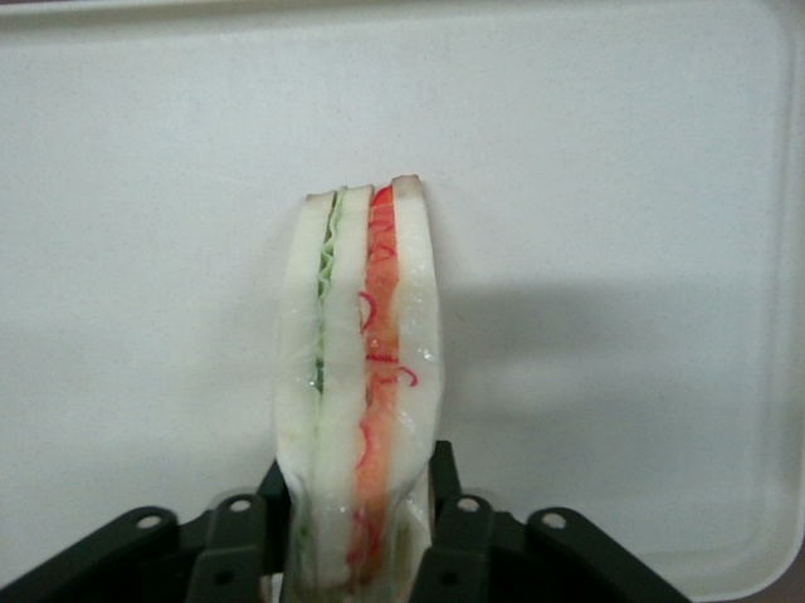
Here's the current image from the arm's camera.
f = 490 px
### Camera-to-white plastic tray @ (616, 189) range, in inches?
~7.8 inches

